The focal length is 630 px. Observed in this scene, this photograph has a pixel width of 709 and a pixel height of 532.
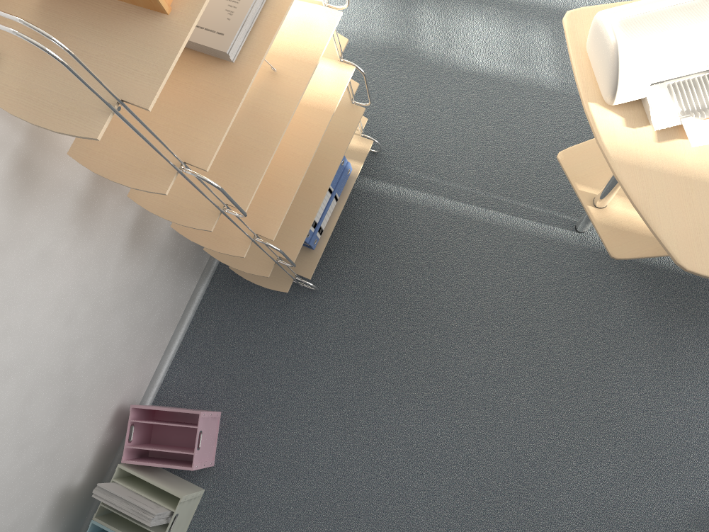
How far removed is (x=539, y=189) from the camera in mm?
2266

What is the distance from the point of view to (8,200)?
133 centimetres

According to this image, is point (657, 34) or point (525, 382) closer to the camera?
point (657, 34)

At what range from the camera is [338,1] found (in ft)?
8.38

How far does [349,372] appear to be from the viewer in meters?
2.20

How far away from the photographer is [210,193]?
1.46m

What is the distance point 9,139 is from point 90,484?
4.34 feet

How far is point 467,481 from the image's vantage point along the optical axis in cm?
207

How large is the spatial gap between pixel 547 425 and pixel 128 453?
1.39 meters

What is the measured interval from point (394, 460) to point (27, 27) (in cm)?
165

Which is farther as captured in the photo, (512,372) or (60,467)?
(512,372)

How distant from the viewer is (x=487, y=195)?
7.50 ft

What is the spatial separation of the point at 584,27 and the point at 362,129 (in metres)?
0.86

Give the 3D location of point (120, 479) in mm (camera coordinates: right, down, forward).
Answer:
(-764, 699, 2059)

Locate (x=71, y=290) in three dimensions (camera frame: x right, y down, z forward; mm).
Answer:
(-738, 63, 1640)

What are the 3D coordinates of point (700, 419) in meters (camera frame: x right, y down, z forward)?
(1.12, 0.49, 2.02)

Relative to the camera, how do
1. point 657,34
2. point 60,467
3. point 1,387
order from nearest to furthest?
1. point 657,34
2. point 1,387
3. point 60,467

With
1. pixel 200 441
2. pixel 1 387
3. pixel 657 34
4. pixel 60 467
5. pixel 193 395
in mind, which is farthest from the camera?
pixel 193 395

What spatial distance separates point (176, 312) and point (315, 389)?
57 centimetres

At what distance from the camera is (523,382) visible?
2.12 m

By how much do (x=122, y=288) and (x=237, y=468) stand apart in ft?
2.50

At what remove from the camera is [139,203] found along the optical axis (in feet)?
4.86
